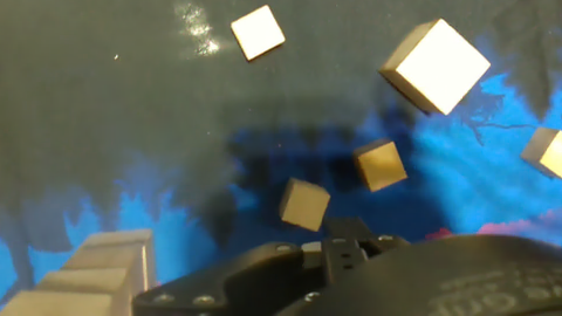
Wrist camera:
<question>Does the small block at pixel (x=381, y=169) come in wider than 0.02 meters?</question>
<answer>yes</answer>
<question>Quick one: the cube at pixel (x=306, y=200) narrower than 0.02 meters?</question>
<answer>no</answer>
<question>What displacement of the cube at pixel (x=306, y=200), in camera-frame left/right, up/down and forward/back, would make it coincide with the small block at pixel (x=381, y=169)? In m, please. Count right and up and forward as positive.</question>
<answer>(+0.058, +0.024, +0.003)</answer>
